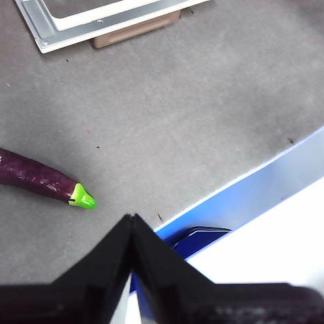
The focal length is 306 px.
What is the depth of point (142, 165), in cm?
38.6
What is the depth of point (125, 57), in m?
0.44
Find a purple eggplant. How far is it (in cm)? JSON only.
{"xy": [11, 170], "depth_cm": 32.0}
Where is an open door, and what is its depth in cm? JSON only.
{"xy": [99, 21], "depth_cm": 39.0}
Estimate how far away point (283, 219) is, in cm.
40.0
